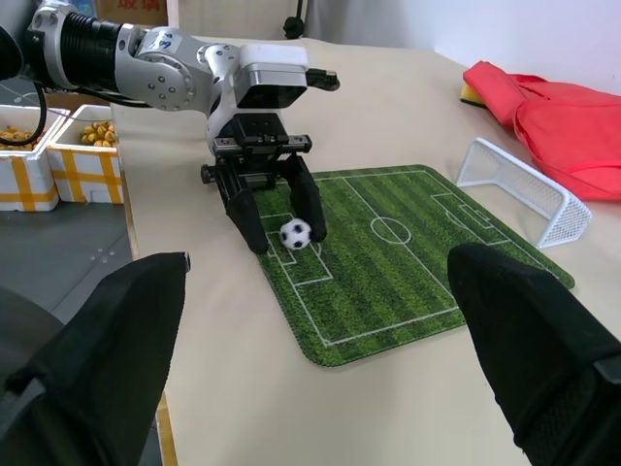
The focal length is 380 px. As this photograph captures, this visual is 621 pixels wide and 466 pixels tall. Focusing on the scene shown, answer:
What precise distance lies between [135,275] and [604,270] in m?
0.36

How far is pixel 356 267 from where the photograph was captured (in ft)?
0.88

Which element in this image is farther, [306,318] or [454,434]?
[306,318]

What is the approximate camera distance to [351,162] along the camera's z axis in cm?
40.1

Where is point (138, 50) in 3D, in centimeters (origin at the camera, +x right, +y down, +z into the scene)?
(-13.6, -14.5, 30.7)

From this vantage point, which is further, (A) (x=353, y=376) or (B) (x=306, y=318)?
(B) (x=306, y=318)

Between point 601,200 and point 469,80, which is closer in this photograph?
point 601,200

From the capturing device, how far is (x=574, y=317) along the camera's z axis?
0.06 meters

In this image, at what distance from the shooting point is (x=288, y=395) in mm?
186

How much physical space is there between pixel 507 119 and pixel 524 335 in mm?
558

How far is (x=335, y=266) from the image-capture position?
0.27 metres

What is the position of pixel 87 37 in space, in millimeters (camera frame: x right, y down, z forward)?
(-170, -151, 295)

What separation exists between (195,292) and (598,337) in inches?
8.08

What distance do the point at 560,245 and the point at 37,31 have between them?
1.503 ft

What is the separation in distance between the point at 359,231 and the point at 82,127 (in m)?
1.56

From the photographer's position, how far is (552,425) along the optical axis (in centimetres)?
6.5

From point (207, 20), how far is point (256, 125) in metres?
1.00

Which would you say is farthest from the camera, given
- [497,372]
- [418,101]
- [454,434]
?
[418,101]

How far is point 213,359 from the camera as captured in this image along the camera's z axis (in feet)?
0.64

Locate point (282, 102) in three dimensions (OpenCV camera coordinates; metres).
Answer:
(-0.017, -0.092, 0.275)

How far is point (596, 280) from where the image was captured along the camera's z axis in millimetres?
298

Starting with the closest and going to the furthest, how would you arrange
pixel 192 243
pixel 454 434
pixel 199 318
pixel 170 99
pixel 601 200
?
pixel 454 434 → pixel 199 318 → pixel 192 243 → pixel 170 99 → pixel 601 200

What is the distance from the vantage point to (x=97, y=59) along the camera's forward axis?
0.987 feet
